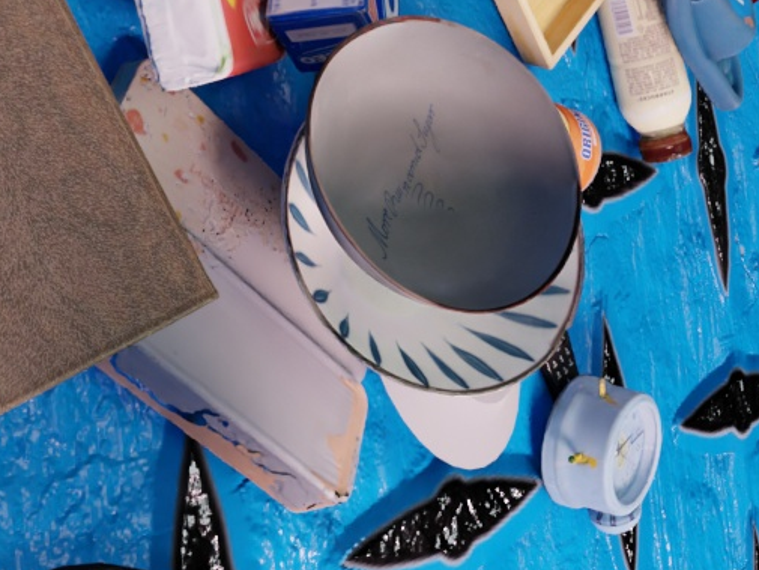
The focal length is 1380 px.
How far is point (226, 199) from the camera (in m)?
0.67
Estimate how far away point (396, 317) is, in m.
0.70
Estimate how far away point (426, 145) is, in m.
0.64
